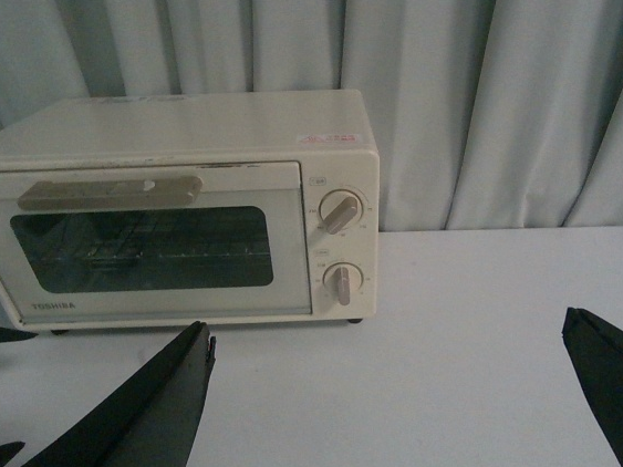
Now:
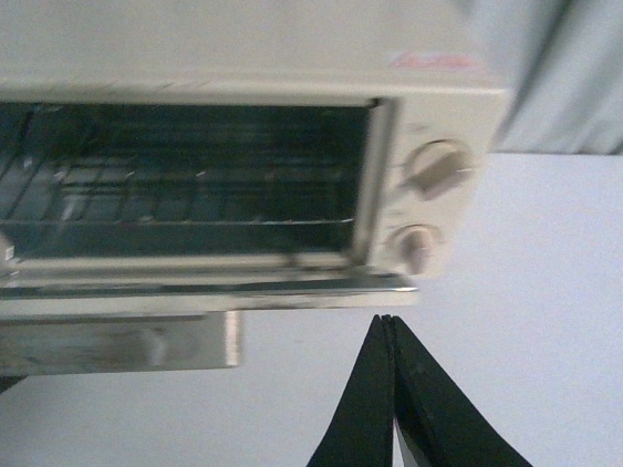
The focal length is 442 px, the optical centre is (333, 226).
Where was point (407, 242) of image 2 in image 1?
[334, 278]
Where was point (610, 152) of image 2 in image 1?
[557, 225]
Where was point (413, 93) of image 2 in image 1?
[308, 155]
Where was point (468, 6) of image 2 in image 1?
[393, 114]
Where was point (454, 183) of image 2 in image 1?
[348, 218]
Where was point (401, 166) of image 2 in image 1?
[314, 211]
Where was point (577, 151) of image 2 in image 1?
[525, 225]
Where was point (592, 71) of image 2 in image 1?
[508, 154]
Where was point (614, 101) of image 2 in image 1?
[539, 178]
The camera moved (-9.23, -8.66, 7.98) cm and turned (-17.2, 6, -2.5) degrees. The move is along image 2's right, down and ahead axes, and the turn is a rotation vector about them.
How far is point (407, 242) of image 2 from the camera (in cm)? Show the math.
Match in image 1: (334, 278)
Lens distortion: small
Corrected for the turn = (334, 278) rotated by (17.2, -6, 2.5) degrees = (288, 143)
Disparity in x = 288 - 407 = -119 px
Pixels from centre = 288 - 333 = -45 px
Depth = (focal length · move right - pixels from centre · move ahead) / disparity = (442 · (-9.23) - (-45) · 7.98) / (-119) = (-4079.66 - (-359.1)) / (-119) = -3720.56 / (-119) = 31.3 cm
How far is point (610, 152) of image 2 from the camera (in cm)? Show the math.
Match in image 1: (557, 225)
Lens distortion: small
Corrected for the turn = (557, 225) rotated by (17.2, -6, 2.5) degrees = (512, 100)
Disparity in x = 512 - 610 = -98 px
Pixels from centre = 512 - 333 = 179 px
Depth = (focal length · move right - pixels from centre · move ahead) / disparity = (442 · (-9.23) - 179 · 7.98) / (-98) = (-4079.66 - 1428.42) / (-98) = -5508.08 / (-98) = 56.2 cm
